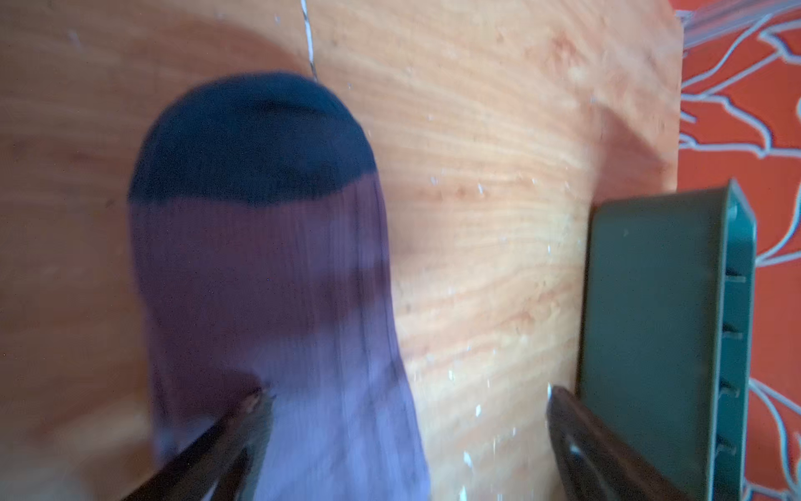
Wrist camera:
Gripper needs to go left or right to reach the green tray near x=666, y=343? right
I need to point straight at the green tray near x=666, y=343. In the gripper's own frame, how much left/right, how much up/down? right 18.7 centimetres and down 6.2 centimetres
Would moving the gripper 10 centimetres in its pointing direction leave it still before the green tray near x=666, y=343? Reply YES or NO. NO
